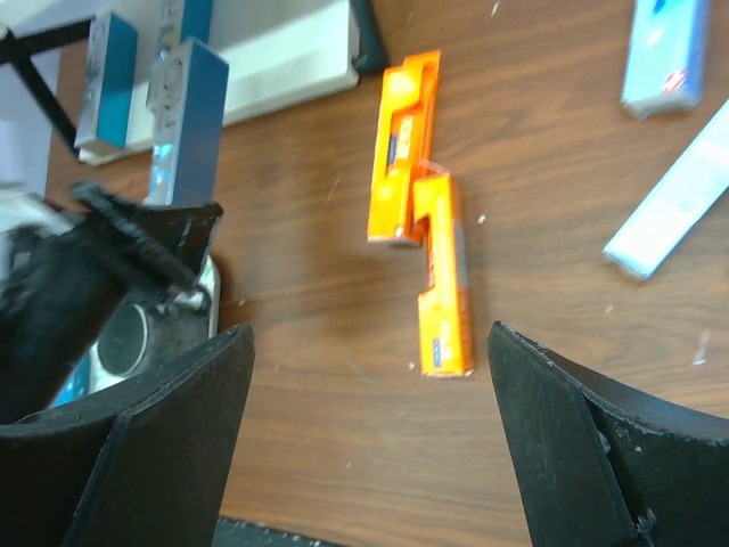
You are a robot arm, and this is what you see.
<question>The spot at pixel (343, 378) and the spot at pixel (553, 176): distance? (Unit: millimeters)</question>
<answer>255 mm</answer>
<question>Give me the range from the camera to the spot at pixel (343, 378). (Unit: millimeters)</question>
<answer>424 mm</answer>
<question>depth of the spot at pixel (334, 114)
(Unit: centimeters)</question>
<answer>47.1 cm</answer>
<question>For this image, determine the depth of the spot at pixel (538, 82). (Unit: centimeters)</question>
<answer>37.2 cm</answer>
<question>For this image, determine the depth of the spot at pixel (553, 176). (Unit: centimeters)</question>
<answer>35.7 cm</answer>
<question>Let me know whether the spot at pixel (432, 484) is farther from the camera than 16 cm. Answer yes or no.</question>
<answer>Yes</answer>
